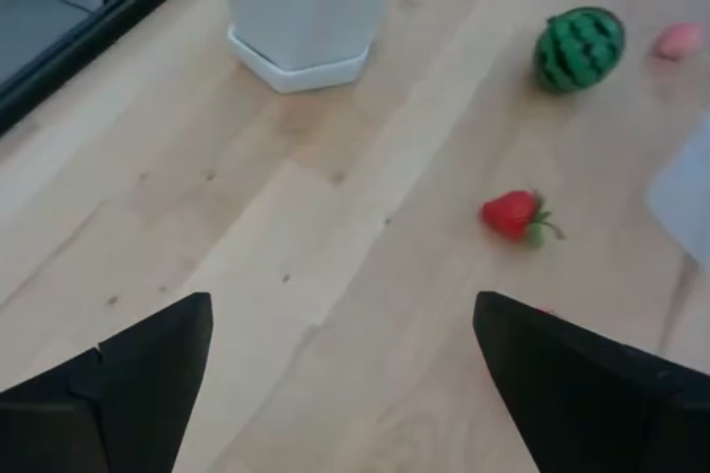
### Does the green striped toy watermelon at (x=581, y=44) lie left or right of the jaws?
Going by the photo, right.

### The white hexagonal pot at (x=300, y=40) — how much sideways and how much up or down to line up? (in meters) Round it.
0.02 metres to the left and 0.09 metres up in the end effector's frame.

### by how far is the green striped toy watermelon at (x=581, y=44) above or below the gripper axis in the wrist cam image
(in meters) Round it.
About 0.09 metres up.

### how much do we shift the wrist sideways to center the fingers on the small red strawberry at (x=513, y=214)
(in meters) Round it.
About 0.13 metres to the right, I think.

